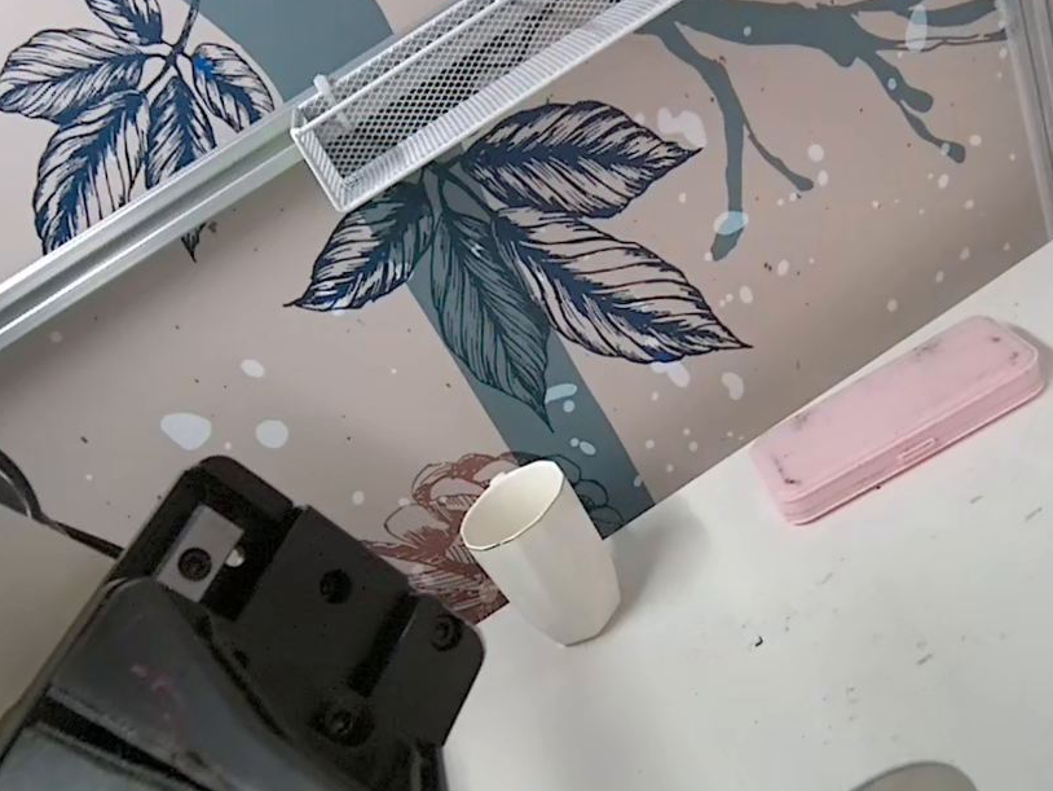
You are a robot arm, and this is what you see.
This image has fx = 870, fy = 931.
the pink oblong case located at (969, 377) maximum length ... 20.5 cm
